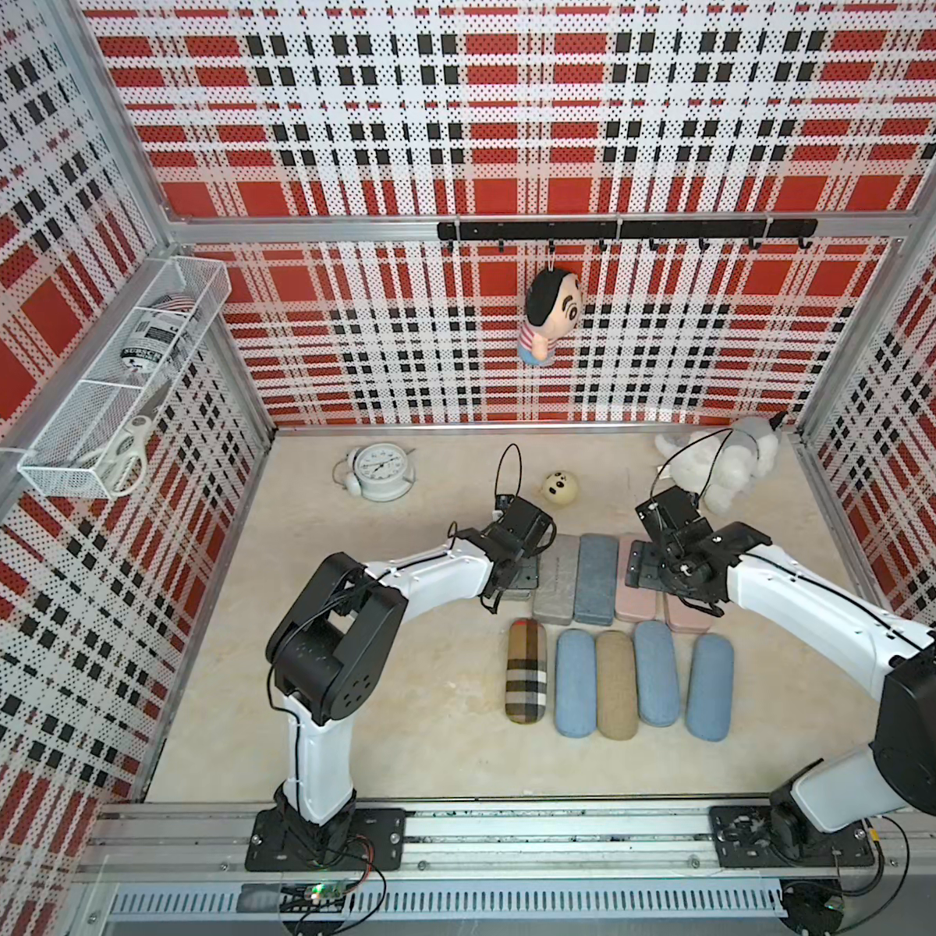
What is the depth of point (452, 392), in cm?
123.4
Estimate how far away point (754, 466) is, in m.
1.10
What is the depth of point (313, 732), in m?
0.54
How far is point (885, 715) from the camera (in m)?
0.45
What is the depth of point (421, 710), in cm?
86.6
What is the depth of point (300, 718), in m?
0.54
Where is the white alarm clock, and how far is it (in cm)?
(377, 472), 110.9 cm
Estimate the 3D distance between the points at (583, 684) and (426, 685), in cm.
24.2
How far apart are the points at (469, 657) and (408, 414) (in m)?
0.59
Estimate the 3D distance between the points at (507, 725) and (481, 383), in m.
0.68
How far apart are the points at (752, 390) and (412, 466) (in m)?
0.73
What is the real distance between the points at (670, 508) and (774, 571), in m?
0.15
